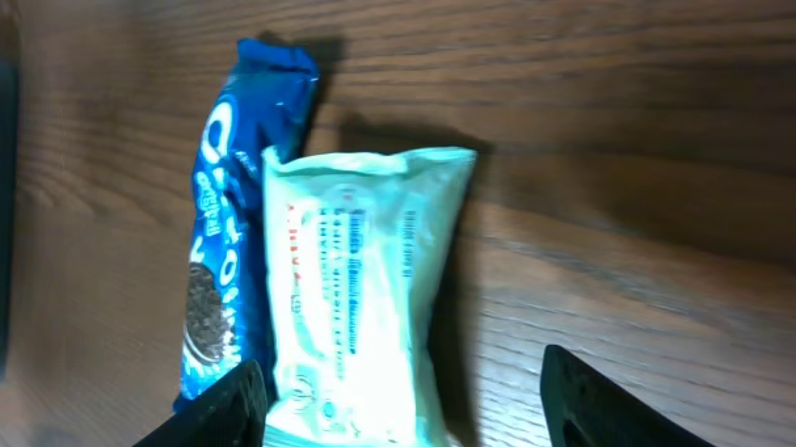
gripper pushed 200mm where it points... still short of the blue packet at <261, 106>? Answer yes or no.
no
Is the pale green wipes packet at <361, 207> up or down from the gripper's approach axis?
Move the gripper up.
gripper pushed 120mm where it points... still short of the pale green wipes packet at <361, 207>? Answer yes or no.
no
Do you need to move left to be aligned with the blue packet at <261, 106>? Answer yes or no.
yes
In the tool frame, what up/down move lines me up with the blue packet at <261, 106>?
Shift 45mm up.
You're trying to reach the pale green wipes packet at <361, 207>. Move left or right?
That's left.
